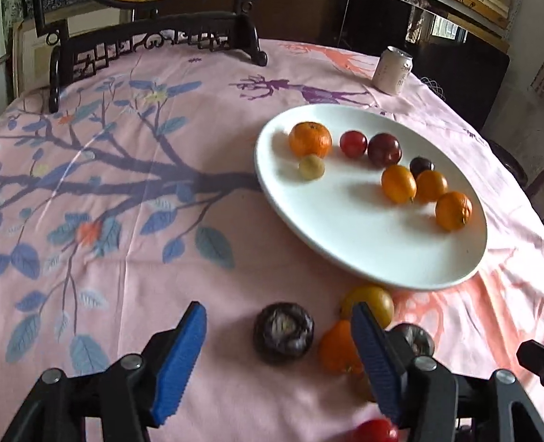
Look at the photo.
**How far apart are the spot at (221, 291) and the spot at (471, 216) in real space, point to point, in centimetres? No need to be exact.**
Looks like 27 cm.

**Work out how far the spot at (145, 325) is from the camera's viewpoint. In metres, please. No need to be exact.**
It's roughly 0.17 m from the lens.

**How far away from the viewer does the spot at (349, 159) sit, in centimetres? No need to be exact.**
Around 31 cm.

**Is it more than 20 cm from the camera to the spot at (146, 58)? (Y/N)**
Y.

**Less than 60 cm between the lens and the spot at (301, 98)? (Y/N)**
Y.

